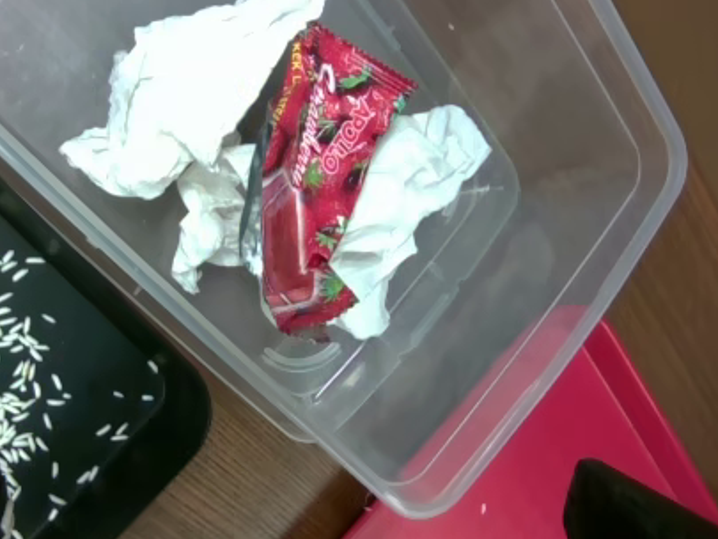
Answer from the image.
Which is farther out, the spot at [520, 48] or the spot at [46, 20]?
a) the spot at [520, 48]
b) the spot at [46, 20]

a)

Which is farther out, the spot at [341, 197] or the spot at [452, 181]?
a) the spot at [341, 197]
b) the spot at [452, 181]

b)

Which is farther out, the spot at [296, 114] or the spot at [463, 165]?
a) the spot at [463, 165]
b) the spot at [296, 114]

a)

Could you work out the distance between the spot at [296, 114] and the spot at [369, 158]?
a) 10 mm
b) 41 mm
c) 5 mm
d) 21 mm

b)

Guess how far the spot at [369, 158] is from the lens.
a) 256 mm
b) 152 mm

a)

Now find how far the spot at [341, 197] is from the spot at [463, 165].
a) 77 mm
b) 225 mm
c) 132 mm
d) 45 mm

a)

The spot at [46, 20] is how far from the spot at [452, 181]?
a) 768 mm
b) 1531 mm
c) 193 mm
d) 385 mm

c)

